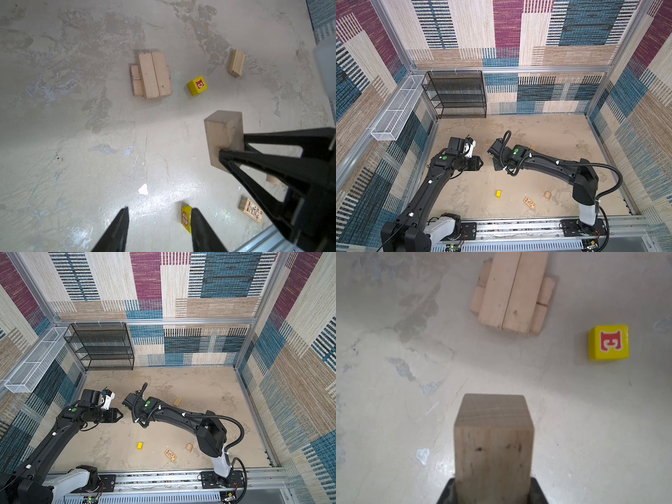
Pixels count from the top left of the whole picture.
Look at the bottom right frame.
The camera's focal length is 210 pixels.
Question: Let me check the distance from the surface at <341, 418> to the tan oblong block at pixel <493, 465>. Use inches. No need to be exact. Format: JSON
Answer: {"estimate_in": 10}

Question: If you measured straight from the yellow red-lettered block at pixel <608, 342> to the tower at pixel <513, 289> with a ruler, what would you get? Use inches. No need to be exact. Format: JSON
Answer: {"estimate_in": 4}

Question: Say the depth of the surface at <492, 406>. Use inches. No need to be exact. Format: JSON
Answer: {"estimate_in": 3}

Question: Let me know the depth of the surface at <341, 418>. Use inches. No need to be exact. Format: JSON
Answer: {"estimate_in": 9}

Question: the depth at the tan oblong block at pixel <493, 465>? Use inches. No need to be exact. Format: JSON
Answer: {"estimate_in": 3}

